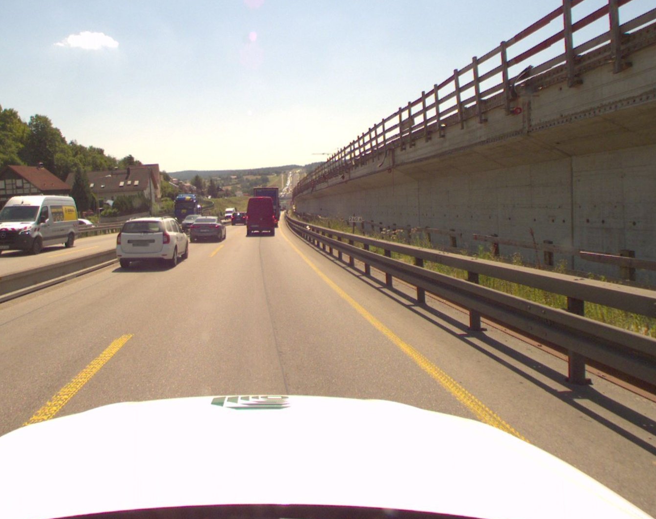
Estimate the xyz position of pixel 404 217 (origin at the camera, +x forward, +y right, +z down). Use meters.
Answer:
(23.97, 3.44, -2.08)

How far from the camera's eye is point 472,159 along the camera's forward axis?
49.4 feet

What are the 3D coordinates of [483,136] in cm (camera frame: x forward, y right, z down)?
(1340, 400, -328)

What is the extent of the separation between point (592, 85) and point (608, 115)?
24.6 inches

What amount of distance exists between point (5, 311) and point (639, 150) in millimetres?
11846

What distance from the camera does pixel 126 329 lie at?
621cm

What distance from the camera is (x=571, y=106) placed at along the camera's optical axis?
9970 mm

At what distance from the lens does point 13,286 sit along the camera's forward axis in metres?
8.51

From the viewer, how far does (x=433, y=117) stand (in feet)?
53.2

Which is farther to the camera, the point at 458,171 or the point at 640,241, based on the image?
the point at 458,171

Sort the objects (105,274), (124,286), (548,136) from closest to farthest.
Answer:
(124,286) < (548,136) < (105,274)

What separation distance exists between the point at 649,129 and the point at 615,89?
37.0 inches

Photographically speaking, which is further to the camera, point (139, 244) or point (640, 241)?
point (139, 244)

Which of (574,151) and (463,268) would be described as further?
(574,151)

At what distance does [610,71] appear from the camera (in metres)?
8.85

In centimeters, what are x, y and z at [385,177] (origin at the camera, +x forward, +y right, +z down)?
(2415, 264, -406)

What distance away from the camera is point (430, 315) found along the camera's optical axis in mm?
7725

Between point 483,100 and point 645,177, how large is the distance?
444cm

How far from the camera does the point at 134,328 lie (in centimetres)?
625

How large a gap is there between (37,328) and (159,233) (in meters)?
6.87

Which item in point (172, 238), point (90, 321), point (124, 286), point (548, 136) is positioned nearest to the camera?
point (90, 321)

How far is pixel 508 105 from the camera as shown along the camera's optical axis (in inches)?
462

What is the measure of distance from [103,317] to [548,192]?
10804 millimetres
